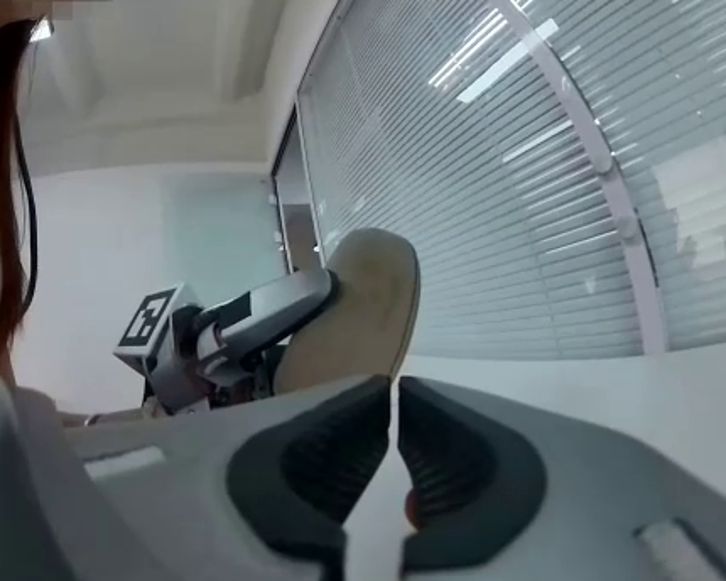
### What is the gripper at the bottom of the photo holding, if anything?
Nothing clearly visible

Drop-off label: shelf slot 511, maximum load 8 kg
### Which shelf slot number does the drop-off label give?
The label gives shelf slot 511.

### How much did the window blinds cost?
The photo doesn't show what the blinds cost, so I can't tell.

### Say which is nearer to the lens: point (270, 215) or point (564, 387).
Point (564, 387).

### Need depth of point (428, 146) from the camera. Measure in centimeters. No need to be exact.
56 cm.

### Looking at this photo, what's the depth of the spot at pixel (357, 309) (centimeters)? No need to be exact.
18 cm.

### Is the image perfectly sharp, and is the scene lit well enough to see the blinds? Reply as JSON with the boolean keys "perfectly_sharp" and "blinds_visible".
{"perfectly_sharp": false, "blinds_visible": true}

